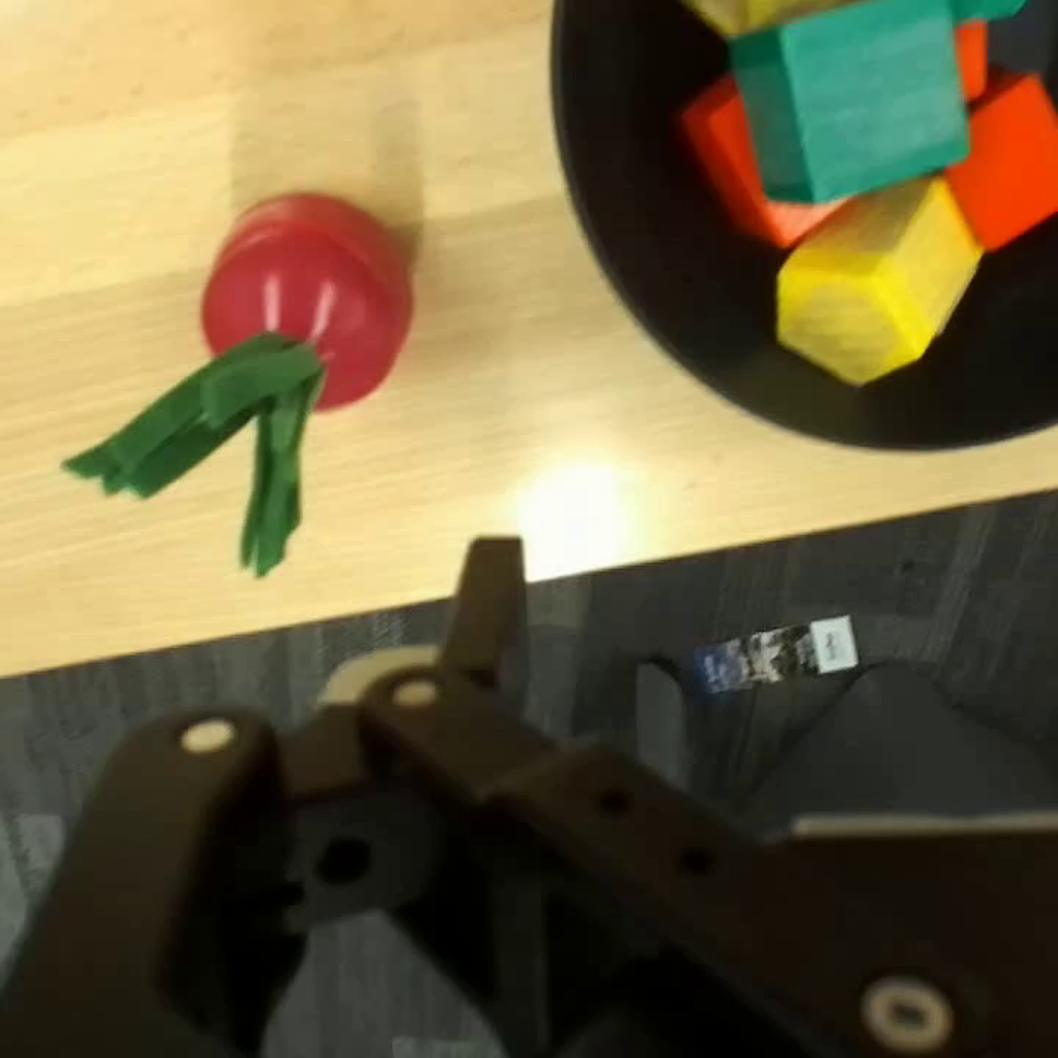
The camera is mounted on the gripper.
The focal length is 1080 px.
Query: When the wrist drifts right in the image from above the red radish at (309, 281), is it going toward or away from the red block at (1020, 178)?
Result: toward
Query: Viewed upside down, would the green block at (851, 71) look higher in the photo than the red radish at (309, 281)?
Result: no
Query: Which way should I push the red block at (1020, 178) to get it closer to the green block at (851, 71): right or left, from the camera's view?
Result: left
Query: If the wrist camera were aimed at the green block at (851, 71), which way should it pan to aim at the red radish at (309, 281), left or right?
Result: left
